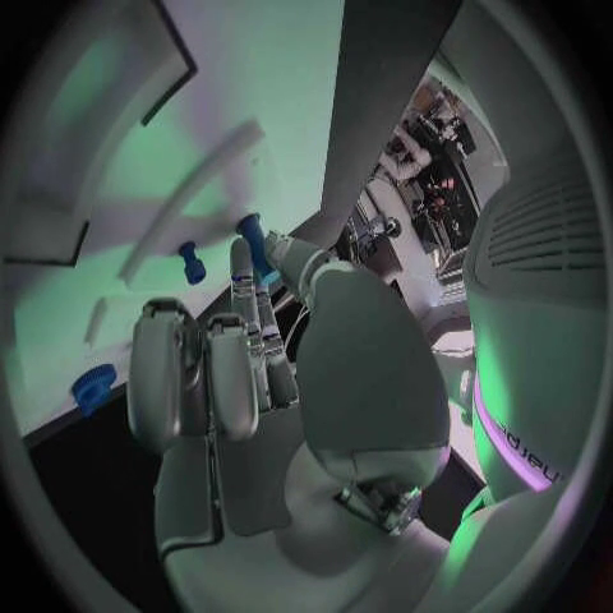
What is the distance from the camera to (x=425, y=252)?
109.59 inches

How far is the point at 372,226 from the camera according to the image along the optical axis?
1382 millimetres

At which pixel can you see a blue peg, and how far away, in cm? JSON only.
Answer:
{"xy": [254, 244], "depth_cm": 12.1}

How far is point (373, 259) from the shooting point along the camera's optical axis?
1.468 meters

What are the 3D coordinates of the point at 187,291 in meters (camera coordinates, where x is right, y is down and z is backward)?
(-0.114, -0.011, -0.148)

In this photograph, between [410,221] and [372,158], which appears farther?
[410,221]

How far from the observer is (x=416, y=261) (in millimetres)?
2829

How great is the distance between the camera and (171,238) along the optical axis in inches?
3.14

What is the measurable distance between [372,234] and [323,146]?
5.142 ft

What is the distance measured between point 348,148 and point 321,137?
0.052 meters

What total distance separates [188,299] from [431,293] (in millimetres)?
3966

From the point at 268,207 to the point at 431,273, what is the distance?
384.6 cm

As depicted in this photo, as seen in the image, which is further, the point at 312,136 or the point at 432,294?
the point at 432,294

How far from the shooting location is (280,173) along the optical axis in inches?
4.37

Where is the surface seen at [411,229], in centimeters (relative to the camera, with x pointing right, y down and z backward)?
(205.5, -115.3, -271.7)

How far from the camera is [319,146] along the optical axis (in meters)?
0.112

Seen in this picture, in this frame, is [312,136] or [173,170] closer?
[173,170]

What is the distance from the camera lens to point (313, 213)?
0.756ft
